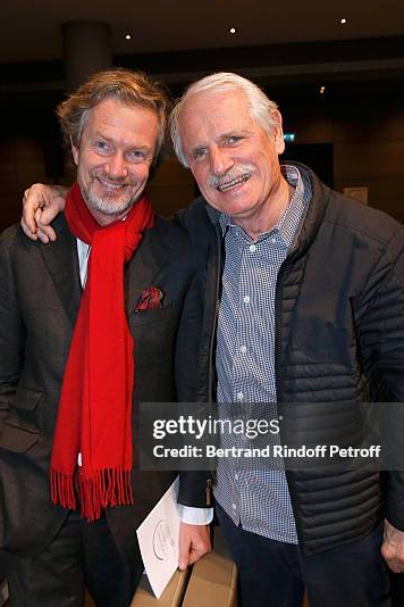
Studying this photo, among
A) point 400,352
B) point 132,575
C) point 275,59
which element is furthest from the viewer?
point 275,59

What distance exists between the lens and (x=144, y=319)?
1.25 metres

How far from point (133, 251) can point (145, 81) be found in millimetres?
379

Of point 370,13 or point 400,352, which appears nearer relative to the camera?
point 400,352

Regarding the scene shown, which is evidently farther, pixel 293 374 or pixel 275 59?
pixel 275 59

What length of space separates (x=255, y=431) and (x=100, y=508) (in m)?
0.39

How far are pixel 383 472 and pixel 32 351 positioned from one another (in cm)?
81

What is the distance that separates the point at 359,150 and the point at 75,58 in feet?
20.1

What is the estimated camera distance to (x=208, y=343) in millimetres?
1226

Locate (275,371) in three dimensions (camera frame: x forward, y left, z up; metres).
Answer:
(1.15, -0.15, -0.14)

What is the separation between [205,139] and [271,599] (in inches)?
40.6

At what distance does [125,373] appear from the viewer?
48.0 inches

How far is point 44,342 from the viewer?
124 cm

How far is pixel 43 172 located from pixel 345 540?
462 inches

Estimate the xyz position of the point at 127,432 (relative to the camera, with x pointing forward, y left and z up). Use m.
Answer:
(1.25, 0.16, -0.28)

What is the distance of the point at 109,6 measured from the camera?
6.61 metres

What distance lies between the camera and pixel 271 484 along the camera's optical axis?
1.22 meters

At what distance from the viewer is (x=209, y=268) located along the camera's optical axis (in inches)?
49.2

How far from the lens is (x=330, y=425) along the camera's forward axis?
1132 mm

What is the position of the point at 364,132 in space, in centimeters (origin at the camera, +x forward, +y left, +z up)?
(1106, -308, 323)

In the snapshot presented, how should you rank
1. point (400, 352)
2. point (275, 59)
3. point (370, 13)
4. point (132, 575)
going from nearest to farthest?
point (400, 352), point (132, 575), point (370, 13), point (275, 59)

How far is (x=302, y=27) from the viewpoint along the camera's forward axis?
8.03 m
